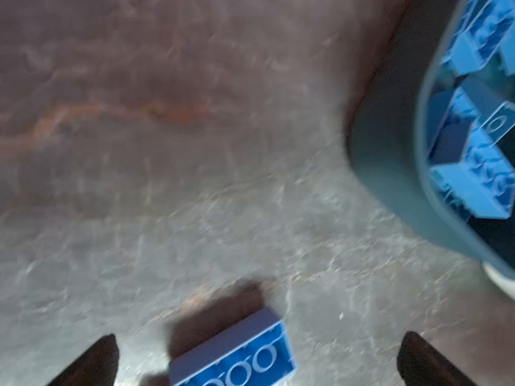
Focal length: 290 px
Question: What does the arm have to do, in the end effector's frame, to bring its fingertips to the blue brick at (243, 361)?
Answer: 0.007 m to the left; 0.062 m down; 0.038 m forward

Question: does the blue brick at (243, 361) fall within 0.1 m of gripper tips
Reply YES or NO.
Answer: YES

